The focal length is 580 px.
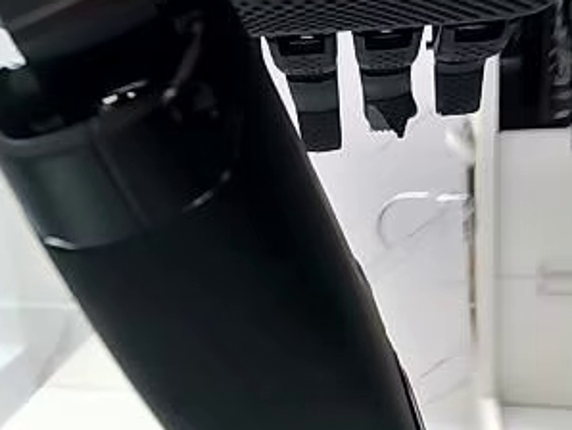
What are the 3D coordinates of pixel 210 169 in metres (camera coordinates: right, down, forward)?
(-0.008, -0.005, 0.061)

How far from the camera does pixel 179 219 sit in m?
0.06

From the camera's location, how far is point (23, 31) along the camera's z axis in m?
0.06

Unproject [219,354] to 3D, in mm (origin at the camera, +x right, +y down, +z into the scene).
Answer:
(-8, 16, 70)

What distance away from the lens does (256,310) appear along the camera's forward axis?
68mm

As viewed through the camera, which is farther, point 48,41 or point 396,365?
point 396,365

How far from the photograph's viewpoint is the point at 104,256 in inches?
2.48

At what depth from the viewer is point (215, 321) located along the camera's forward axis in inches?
2.67

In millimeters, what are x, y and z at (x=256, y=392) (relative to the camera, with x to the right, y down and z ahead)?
(-4, 22, 74)

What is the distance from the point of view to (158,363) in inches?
2.77

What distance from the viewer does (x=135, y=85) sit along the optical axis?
0.06 metres

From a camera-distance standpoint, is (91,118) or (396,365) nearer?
(91,118)

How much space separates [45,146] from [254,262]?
0.082 feet

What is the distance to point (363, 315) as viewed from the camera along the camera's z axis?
0.08 meters

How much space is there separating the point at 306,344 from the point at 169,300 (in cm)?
1.8

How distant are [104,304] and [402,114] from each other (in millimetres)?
122

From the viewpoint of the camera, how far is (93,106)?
0.193 feet

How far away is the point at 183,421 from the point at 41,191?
0.04 m
